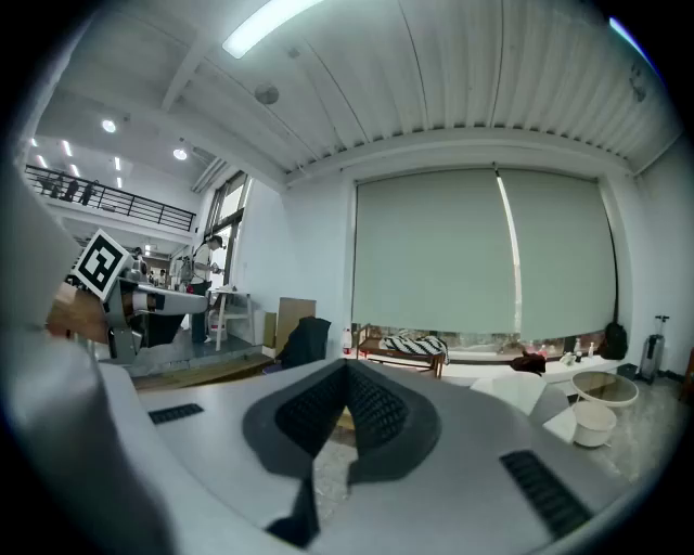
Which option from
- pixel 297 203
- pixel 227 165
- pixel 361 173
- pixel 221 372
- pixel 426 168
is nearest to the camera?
pixel 221 372

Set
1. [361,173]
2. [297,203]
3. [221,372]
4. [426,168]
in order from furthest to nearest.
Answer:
[297,203]
[361,173]
[426,168]
[221,372]

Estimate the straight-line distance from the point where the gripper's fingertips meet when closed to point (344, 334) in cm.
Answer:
168.1

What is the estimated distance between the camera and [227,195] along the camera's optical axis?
4.139 m

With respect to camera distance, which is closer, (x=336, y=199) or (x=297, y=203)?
(x=336, y=199)

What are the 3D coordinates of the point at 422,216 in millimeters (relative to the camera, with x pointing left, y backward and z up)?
(-767, -1600, 670)

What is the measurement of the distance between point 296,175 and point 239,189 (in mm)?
3078

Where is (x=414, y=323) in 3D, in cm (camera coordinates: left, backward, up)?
(-64.7, -155.3, -45.7)

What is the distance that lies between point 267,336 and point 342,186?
2238 mm

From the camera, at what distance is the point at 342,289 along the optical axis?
1.709 meters

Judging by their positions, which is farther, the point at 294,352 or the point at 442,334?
the point at 442,334

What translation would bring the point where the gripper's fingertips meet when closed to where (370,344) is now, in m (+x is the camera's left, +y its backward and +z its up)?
(-0.175, -1.239, -0.516)

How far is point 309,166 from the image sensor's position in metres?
1.993

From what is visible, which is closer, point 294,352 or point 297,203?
point 294,352

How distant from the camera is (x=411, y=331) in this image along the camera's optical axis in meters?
1.687

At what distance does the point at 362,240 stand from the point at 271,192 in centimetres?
194.4

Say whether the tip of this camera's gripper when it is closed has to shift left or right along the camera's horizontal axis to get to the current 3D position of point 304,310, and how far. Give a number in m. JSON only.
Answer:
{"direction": "left", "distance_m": 0.554}

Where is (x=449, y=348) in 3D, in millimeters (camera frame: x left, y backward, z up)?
(-1076, -1537, -765)

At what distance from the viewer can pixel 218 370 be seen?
1290mm

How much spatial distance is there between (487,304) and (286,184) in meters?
2.970

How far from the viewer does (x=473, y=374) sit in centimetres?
114.5

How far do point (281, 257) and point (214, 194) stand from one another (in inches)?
222.66

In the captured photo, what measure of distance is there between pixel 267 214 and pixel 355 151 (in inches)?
66.96

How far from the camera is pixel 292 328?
6.307 feet

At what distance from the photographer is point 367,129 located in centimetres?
145.4

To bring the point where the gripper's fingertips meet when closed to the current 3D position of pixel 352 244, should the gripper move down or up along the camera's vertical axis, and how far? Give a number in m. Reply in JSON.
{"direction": "up", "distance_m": 0.458}

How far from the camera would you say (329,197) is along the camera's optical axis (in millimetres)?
1912
